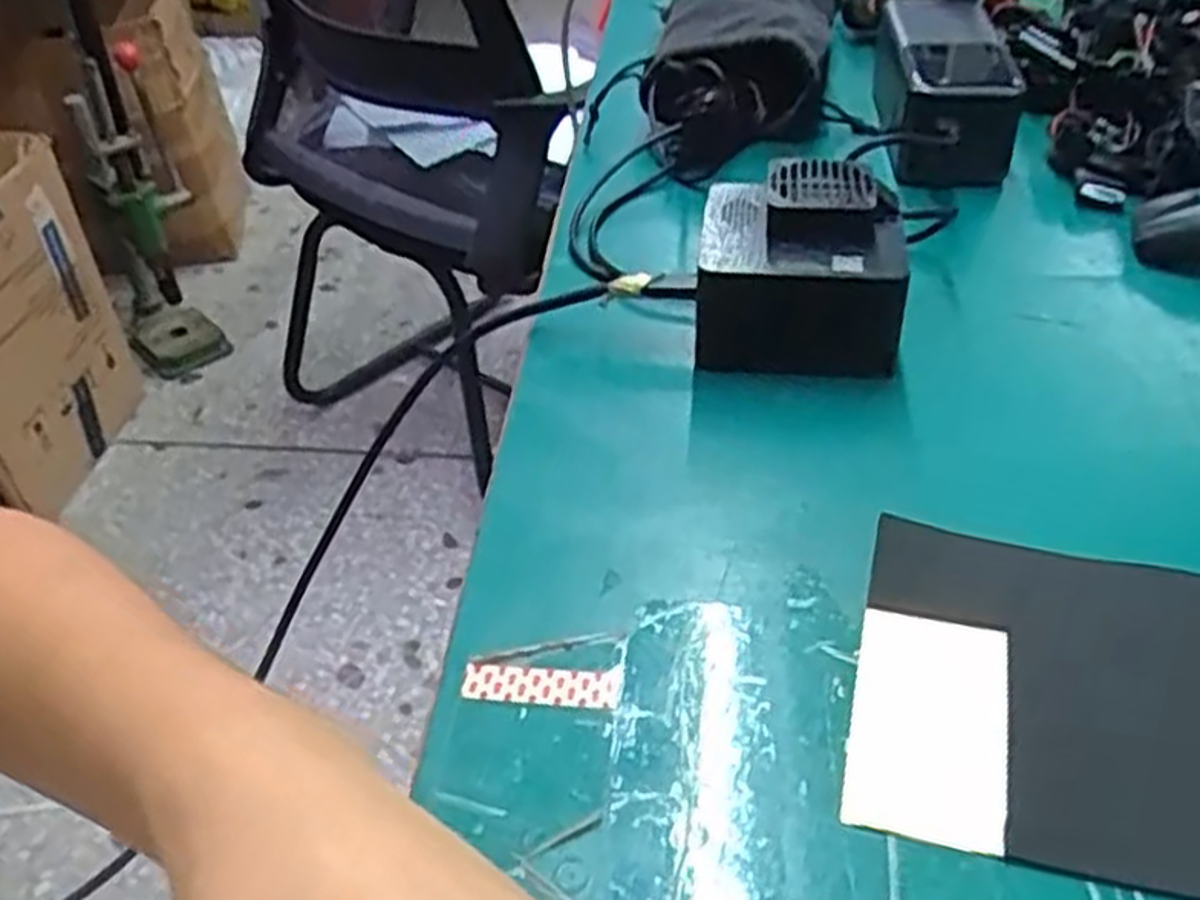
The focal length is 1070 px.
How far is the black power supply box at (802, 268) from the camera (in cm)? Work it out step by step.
Edge pixels: (802, 158), (802, 375)
Actual size ≈ 8.7 cm
Size in the image = 375 - 158 = 217 px
Depth = focal length × actual size / size in the image = 1070 × 8.7 / 217 = 42.9 cm
